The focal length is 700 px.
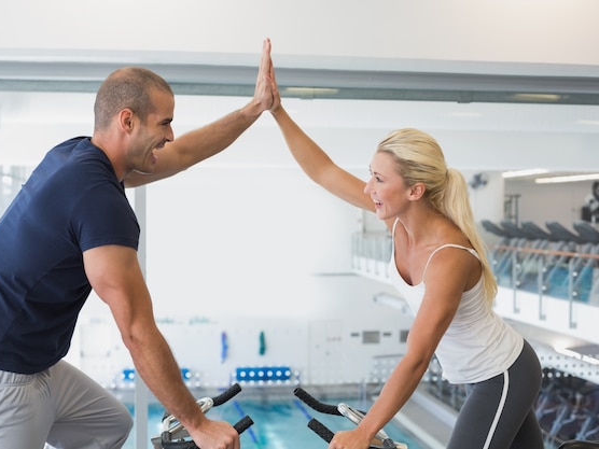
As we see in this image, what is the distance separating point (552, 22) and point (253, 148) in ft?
4.65

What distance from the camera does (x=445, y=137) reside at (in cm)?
339

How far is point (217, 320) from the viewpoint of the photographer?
3235mm

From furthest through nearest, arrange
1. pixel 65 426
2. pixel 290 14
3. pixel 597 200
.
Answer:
pixel 597 200 → pixel 290 14 → pixel 65 426

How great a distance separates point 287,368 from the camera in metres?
3.29

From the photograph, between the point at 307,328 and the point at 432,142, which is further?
the point at 307,328

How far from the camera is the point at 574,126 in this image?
3.50m

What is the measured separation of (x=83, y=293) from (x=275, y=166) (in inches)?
56.1

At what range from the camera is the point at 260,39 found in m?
2.91

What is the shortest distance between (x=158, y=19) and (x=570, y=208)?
7.08 ft

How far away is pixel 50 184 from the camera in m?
1.84

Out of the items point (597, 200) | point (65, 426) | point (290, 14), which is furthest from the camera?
point (597, 200)

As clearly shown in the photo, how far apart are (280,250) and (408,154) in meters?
1.19

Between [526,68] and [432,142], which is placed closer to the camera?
[432,142]

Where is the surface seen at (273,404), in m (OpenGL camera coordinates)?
(-0.12, -0.83, -3.26)

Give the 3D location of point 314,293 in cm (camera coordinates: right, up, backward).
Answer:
(7, -32, -331)

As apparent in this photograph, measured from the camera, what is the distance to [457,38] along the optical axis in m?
3.01

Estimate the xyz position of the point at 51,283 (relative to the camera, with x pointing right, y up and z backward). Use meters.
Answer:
(-0.67, -0.16, -1.90)

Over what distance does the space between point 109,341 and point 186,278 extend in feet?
1.49

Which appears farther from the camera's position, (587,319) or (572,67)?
(587,319)

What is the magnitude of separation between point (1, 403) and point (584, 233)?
8.71 feet

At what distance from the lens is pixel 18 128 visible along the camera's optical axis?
316cm

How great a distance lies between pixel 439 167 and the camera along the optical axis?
7.45 feet
